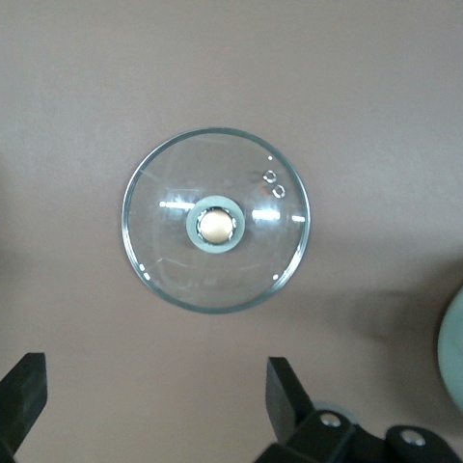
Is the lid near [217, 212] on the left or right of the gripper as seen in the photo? Right.
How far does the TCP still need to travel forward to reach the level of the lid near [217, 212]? Around 28.5 centimetres.
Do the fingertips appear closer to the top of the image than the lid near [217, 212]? No.
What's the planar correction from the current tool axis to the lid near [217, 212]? 5.3 centimetres right and 6.5 centimetres up.
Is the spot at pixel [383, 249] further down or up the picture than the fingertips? Up.
